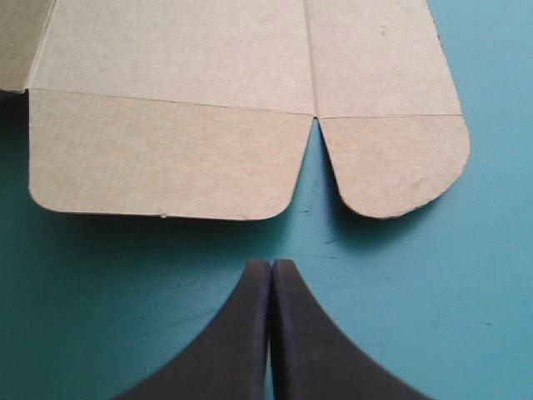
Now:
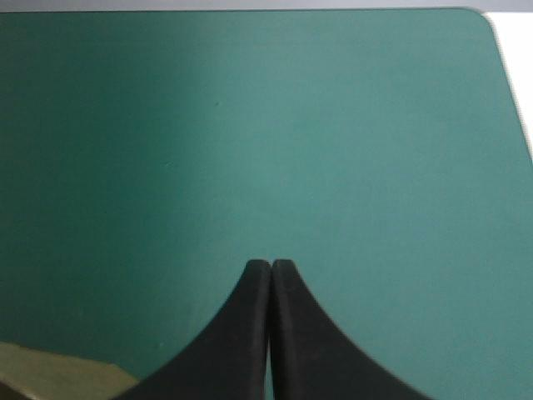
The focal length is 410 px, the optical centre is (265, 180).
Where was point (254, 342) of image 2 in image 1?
on the gripper
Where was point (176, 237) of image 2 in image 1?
out of view
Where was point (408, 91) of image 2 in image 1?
out of view
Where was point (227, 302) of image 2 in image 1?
on the gripper
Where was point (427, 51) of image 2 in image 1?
out of view
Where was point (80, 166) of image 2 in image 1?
out of view
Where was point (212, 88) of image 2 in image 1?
out of view
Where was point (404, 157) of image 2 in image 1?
out of view
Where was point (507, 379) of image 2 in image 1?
out of view
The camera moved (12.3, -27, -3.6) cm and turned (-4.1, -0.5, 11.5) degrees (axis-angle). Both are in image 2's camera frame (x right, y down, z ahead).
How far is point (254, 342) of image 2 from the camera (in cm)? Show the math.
Match in image 1: it moves with the camera, so can't triangulate
Depth by eye ≈ 7.7 cm
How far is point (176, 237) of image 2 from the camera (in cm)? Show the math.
Match in image 1: out of view, so can't triangulate
Depth by eye ≈ 37.9 cm
